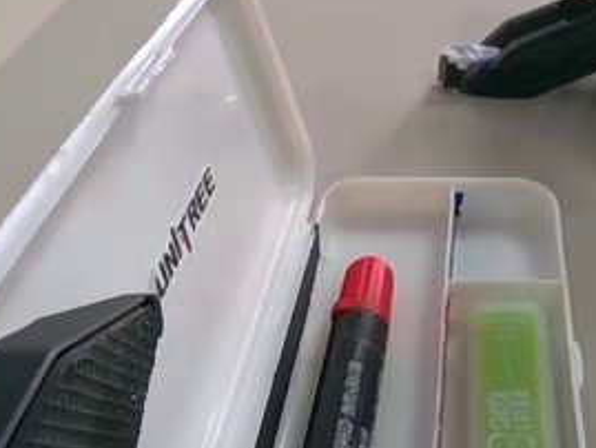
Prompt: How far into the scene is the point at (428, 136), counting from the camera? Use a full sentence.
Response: Along the camera's viewing axis, the point at (428, 136) is 37.5 centimetres out.

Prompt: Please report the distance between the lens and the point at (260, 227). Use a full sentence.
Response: The z-distance from the camera to the point at (260, 227) is 28.8 centimetres.

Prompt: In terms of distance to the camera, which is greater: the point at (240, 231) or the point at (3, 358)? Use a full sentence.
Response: Of the point at (240, 231) and the point at (3, 358), the more remote from the camera is the point at (240, 231).

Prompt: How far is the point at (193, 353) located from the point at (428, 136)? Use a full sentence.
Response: Measured point to point, the point at (193, 353) and the point at (428, 136) are 18.3 centimetres apart.

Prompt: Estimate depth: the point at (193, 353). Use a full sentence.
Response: The image puts the point at (193, 353) at a depth of 22.8 centimetres.

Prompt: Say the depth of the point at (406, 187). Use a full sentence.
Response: The distance from the camera to the point at (406, 187) is 31.8 centimetres.

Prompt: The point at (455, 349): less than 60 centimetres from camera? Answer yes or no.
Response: Yes.

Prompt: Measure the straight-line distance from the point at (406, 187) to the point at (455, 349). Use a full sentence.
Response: The vector from the point at (406, 187) to the point at (455, 349) has a length of 7.7 centimetres.

